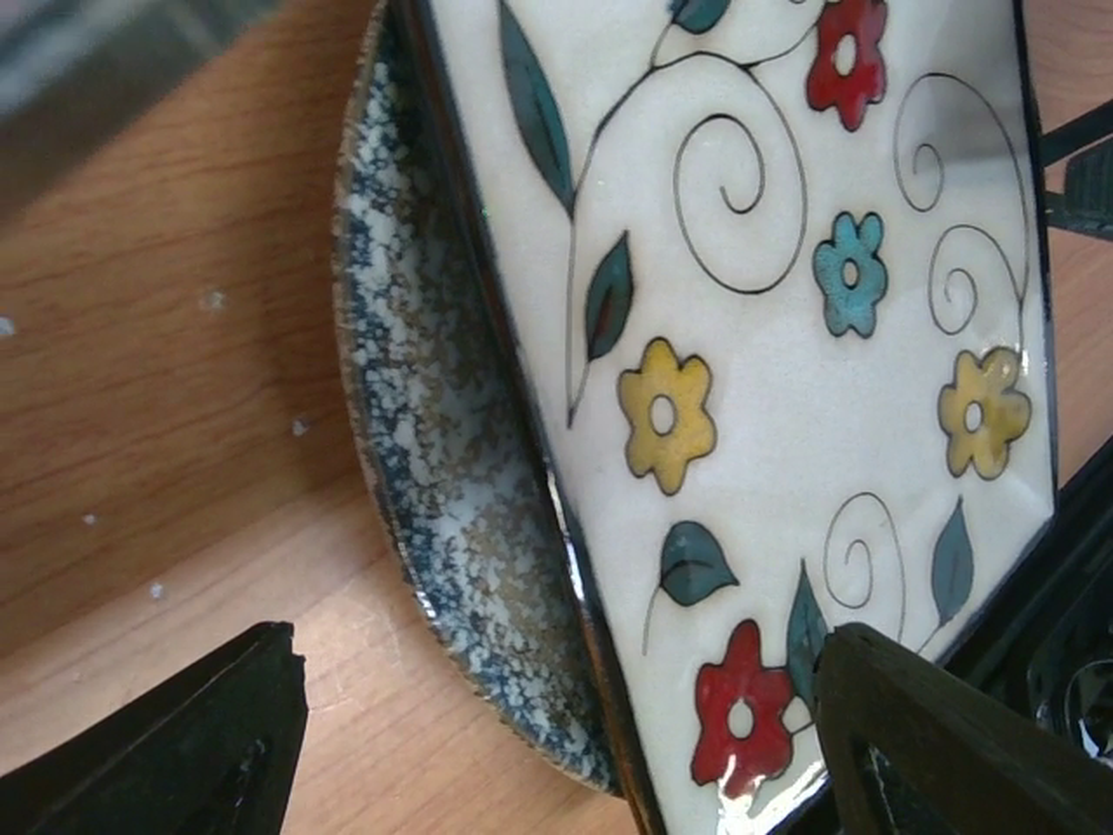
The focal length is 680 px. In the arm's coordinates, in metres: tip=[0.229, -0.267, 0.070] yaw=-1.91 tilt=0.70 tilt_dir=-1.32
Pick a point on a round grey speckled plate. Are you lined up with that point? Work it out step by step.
Round grey speckled plate: pixel (442, 442)
Spot straight below the gripper: (448, 600)
Error right in the picture ≈ 0.004 m
Error up in the picture ≈ 0.028 m
Picture right, in the arm's axes = (cos(yaw), sin(yaw)) = (cos(-1.91), sin(-1.91)) = (-0.333, -0.943)
Picture up, in the arm's axes = (-sin(yaw), cos(yaw)) = (0.943, -0.333)
Move = error right × picture right + error up × picture up = 0.004 × (-0.333, -0.943) + 0.028 × (0.943, -0.333) = (0.025, -0.013) m
Target = tip + move = (0.229, -0.267) + (0.025, -0.013) = (0.254, -0.280) m
Distance to move = √(0.025² + (-0.013)²) = 0.028 m
Lined up (within 0.02 m)? 0.028 ≥ 0.02, so no
